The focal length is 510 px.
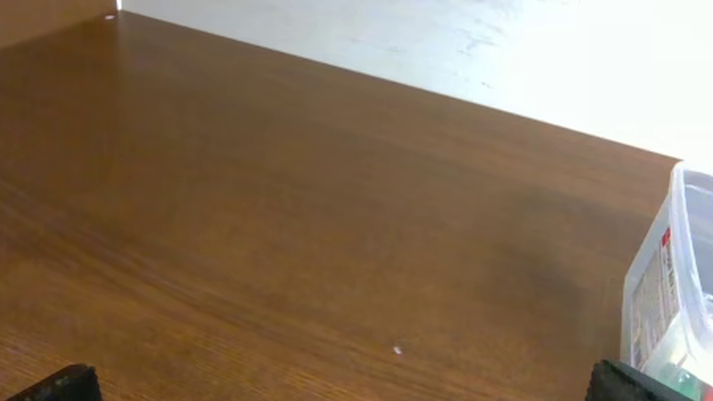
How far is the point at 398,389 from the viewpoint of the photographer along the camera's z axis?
28.5 cm

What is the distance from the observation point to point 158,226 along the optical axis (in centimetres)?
36.7

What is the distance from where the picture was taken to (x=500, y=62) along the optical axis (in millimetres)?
586

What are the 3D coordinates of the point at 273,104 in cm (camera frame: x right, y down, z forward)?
(-8.8, -10.1, 54.5)

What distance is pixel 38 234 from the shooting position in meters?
0.345

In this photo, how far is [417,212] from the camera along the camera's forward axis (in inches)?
16.63

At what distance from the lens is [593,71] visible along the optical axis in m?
0.558

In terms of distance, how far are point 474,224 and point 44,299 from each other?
0.308 meters

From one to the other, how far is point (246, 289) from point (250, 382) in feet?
0.227

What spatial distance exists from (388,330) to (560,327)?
11.8 cm

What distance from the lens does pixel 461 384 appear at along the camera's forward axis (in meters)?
0.293

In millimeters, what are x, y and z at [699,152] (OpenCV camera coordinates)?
(377, -53, 563)

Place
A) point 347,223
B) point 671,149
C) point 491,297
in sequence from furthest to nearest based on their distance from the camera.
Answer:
point 671,149
point 347,223
point 491,297

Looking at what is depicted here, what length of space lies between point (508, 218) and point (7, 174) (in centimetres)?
40.4

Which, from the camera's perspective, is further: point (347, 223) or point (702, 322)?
point (347, 223)

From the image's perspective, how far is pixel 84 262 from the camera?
32.9 centimetres

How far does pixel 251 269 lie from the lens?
0.345m

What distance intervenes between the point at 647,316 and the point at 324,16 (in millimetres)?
494

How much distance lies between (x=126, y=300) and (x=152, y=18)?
0.529 meters

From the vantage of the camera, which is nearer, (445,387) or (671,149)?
(445,387)

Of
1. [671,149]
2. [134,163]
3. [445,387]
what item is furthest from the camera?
[671,149]

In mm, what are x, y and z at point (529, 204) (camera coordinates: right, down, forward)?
(153, 4, 454)

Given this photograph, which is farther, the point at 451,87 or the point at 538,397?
the point at 451,87
